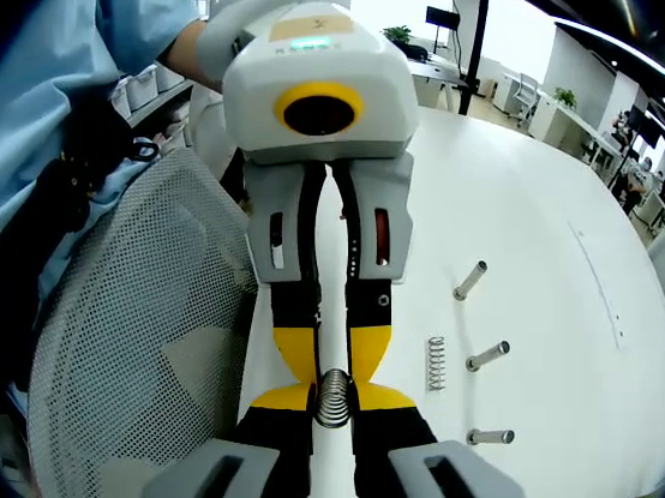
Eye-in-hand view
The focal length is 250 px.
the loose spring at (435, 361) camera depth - 211 mm
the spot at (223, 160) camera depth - 883 mm
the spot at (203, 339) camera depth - 224 mm
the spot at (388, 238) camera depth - 117 mm
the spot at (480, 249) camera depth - 301 mm
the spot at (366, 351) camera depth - 114 mm
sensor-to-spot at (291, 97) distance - 64 mm
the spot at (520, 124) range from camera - 2799 mm
